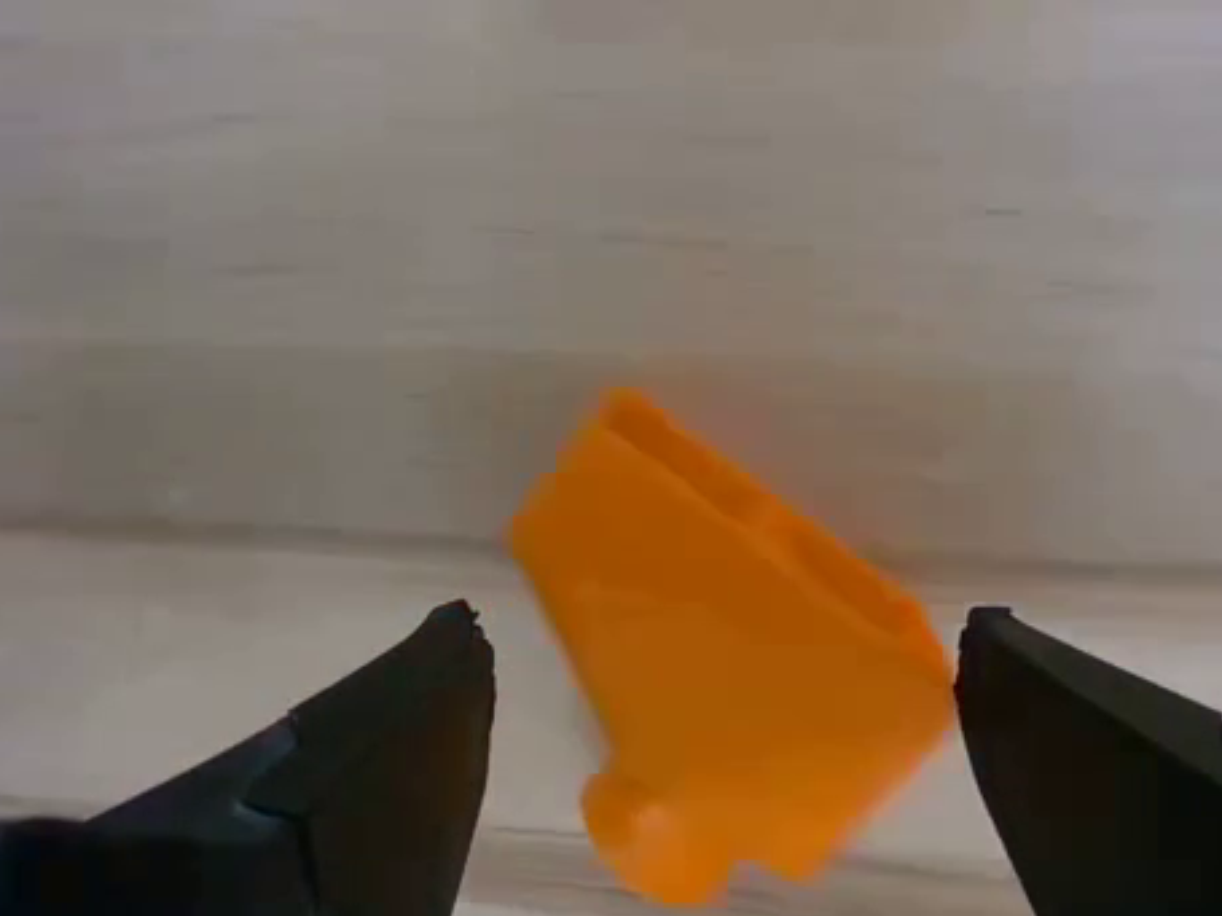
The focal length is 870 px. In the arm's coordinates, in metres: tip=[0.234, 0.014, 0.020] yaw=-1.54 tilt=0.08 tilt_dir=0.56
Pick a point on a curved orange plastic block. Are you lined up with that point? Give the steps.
Curved orange plastic block: pixel (758, 659)
Where the gripper would land: (729, 640)
Offset right in the image ≈ 0.004 m
Offset up in the image ≈ -0.002 m
Image right, in the arm's axes = (cos(yaw), sin(yaw)) = (cos(-1.54), sin(-1.54)) = (0.031, -1.000)
Image up, in the arm's axes = (-sin(yaw), cos(yaw)) = (1.000, 0.031)
Move = offset right × image right + offset up × image up = 0.004 × (0.031, -1.000) + (-0.002) × (1.000, 0.031) = (-0.002, -0.004) m
Goal = tip + move = (0.234, 0.014) + (-0.002, -0.004) = (0.232, 0.010) m
Distance to move = √((-0.002)² + (-0.004)²) = 0.004 m
Lined up (within 0.02 m)? 0.004 < 0.02, so yes
